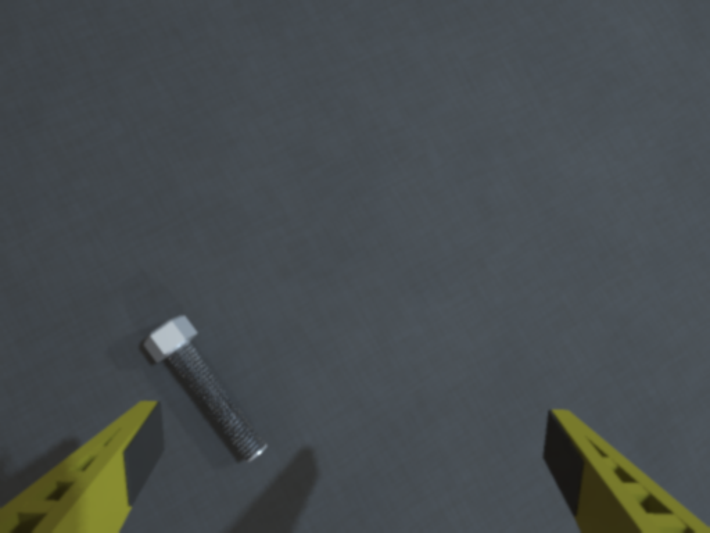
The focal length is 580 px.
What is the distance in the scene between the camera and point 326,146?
25.0 centimetres

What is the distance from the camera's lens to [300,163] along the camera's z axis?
24.7 cm

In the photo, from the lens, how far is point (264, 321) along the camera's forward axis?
0.232 metres

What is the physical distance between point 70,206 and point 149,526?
0.126 metres

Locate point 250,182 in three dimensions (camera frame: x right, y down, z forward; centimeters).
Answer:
(-4.4, -3.5, 24.1)

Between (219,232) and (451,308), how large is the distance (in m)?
0.102

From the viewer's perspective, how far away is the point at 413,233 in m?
0.250

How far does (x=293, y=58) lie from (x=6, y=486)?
20.2 cm

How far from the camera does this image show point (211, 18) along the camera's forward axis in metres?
0.251

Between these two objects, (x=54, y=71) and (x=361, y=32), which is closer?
(x=54, y=71)

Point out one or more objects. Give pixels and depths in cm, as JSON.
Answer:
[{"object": "bolt", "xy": [194, 369], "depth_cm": 21.2}]

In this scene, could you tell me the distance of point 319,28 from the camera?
26.0 centimetres

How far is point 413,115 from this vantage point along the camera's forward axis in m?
0.260

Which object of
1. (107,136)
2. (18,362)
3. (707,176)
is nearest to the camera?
(18,362)

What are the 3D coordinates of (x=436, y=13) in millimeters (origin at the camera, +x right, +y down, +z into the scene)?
(38, -120, 272)

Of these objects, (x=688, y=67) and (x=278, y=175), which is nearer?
(x=278, y=175)

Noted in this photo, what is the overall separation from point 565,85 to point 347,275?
0.143 m

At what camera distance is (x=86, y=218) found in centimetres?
22.7
